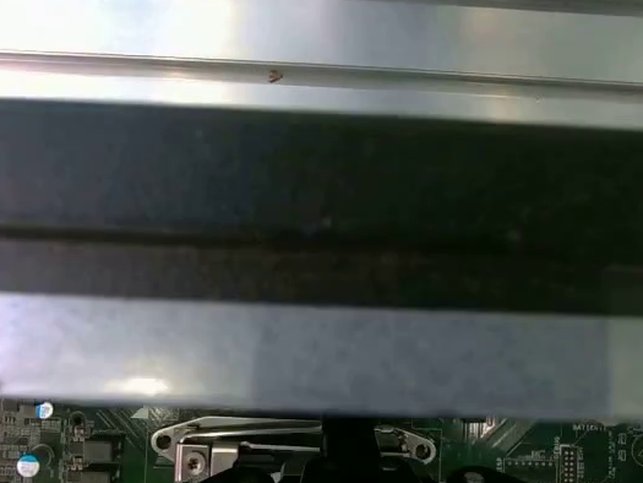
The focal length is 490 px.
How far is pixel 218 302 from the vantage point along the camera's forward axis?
9.6cm

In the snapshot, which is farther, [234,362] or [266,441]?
[266,441]

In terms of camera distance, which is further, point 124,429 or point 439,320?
point 124,429

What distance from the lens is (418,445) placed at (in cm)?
17.5

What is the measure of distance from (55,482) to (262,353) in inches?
5.15

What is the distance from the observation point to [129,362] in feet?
0.307

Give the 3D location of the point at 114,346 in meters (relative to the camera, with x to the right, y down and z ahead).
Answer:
(-0.040, 0.020, 0.094)

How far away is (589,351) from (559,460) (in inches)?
4.11

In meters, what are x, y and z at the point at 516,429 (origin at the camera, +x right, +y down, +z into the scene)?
(0.072, 0.069, 0.178)

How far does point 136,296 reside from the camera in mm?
96

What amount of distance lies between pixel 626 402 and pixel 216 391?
8.2cm

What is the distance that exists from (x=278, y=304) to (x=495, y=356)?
1.74 inches

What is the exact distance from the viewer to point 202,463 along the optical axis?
0.167 m

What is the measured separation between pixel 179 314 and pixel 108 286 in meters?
0.015

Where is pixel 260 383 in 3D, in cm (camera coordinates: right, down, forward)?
(-1.2, 2.7, 9.4)

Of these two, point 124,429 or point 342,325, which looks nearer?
point 342,325

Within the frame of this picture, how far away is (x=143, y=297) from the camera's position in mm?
96

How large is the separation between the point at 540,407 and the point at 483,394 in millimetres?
12

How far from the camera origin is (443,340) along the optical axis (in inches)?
3.80

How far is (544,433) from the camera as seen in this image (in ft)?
0.585

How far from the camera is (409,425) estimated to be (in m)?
0.174
